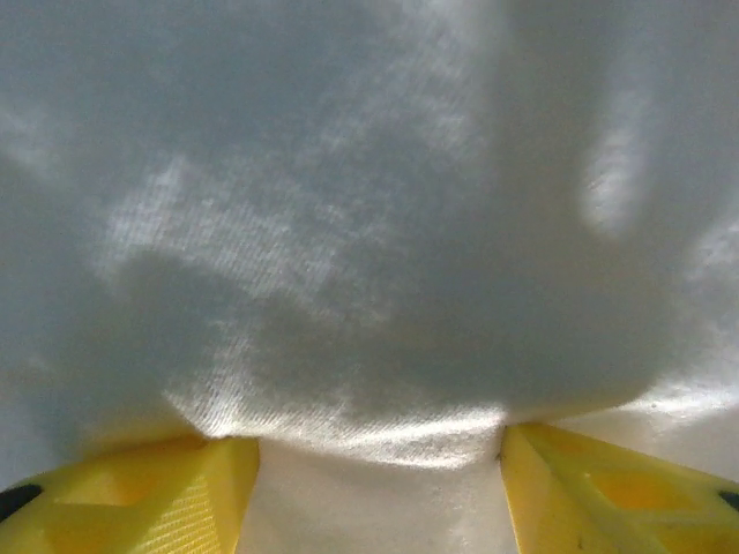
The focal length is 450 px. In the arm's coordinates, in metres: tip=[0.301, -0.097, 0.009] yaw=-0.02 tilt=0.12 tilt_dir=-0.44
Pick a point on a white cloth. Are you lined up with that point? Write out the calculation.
White cloth: at (358, 233)
Where the gripper would land: (375, 441)
Gap right in the image ≈ -0.002 m
Gap up in the image ≈ 0.047 m
Image right, in the arm's axes = (cos(yaw), sin(yaw)) = (cos(-0.02), sin(-0.02)) = (1.000, -0.020)
Image up, in the arm's axes = (-sin(yaw), cos(yaw)) = (0.020, 1.000)
Move = gap right · image right + gap up · image up = -0.002 · (1.000, -0.020) + 0.047 · (0.020, 1.000) = (-0.001, 0.047) m
New position = tip + move = (0.301, -0.097) + (-0.001, 0.047) = (0.300, -0.050) m
Length of the move = √((-0.001)² + 0.047²) = 0.047 m
Lined up (within 0.02 m)? 0.047 ≥ 0.02, so no
